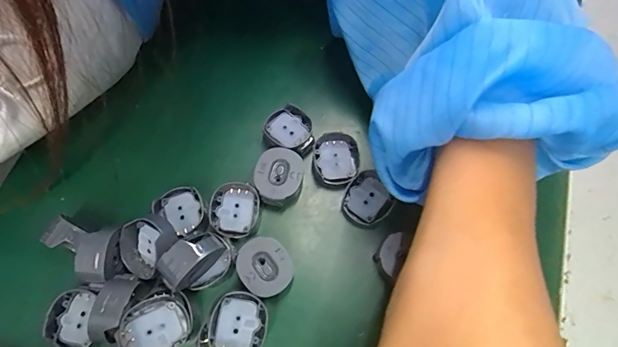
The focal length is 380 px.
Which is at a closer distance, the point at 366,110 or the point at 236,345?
the point at 236,345

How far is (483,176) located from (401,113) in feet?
0.114

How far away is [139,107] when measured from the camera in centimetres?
22.6

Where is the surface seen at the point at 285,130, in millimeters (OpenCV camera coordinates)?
(-13, -24, 214)

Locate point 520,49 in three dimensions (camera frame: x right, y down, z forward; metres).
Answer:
(0.064, -0.038, 0.116)

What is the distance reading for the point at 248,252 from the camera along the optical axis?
0.602 feet

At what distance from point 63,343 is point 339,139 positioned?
0.542 feet

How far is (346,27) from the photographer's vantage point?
0.192 meters

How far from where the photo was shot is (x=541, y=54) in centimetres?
11.8

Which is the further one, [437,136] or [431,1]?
[431,1]

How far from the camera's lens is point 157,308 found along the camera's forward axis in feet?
0.558

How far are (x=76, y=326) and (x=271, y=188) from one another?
11.1 centimetres

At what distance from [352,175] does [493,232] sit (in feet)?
0.310

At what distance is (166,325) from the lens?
16.9 centimetres

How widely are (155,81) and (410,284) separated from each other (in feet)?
0.613

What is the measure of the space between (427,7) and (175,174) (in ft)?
0.519

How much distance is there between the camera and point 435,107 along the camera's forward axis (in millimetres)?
122

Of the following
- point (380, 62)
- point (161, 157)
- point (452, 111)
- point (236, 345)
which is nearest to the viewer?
point (452, 111)

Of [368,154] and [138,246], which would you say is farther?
[368,154]

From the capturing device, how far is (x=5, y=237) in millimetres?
202

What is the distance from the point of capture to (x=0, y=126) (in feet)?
0.574

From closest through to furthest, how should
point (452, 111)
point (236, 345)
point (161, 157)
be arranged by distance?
point (452, 111) < point (236, 345) < point (161, 157)

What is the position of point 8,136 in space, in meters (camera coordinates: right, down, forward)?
(-0.140, -0.017, 0.178)
